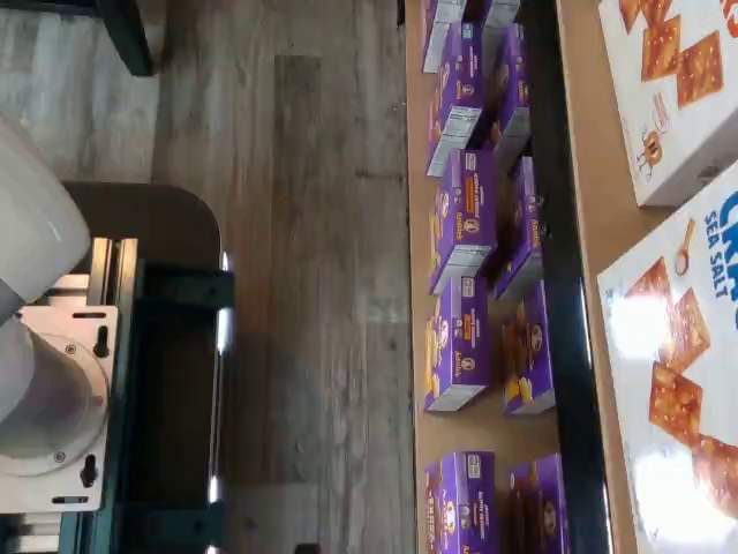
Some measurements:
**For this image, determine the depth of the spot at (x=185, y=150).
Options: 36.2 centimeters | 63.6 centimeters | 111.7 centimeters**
111.7 centimeters

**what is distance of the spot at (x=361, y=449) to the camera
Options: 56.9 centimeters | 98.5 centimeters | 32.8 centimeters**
98.5 centimeters

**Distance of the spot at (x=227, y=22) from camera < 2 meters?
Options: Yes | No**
Yes

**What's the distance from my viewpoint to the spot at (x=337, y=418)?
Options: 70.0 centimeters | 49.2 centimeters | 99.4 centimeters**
99.4 centimeters

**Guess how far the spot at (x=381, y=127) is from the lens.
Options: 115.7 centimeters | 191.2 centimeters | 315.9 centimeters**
115.7 centimeters

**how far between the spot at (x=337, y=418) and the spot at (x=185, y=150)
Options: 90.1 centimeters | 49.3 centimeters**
49.3 centimeters

